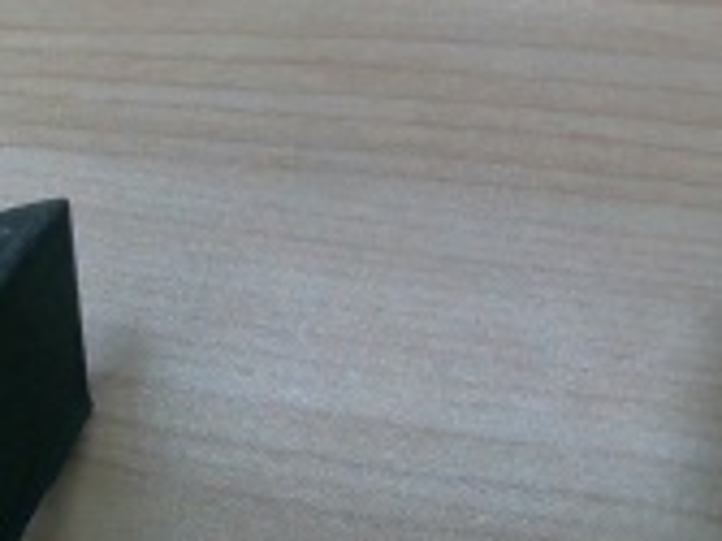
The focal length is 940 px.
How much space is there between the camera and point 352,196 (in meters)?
0.114

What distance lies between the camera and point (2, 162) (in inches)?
4.57

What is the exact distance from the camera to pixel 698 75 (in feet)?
0.397

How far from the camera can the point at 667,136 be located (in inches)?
4.61

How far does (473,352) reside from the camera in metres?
0.106

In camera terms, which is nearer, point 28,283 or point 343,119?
point 28,283

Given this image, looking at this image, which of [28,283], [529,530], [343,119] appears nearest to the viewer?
[28,283]

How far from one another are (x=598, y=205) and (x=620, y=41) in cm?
2.6

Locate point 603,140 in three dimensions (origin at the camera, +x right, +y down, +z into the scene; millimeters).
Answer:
(30, -16, 117)

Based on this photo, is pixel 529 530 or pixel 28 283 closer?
pixel 28 283

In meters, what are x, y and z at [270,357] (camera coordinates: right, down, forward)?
(-0.010, 0.009, 0.106)

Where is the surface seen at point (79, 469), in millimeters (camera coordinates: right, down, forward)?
(-29, 21, 100)

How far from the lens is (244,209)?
11.3 centimetres

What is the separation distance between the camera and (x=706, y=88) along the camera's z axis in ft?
0.394

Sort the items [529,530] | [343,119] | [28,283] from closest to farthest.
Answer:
[28,283] → [529,530] → [343,119]

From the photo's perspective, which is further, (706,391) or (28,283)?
(706,391)

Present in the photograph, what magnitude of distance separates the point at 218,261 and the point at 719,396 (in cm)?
5.8

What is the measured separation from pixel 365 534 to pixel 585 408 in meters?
0.027

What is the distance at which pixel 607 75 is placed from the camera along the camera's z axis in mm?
121

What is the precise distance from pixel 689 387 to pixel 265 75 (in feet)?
0.210

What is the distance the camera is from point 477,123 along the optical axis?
4.65 inches

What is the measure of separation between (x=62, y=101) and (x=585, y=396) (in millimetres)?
74

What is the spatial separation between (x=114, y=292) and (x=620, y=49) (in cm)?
7.2
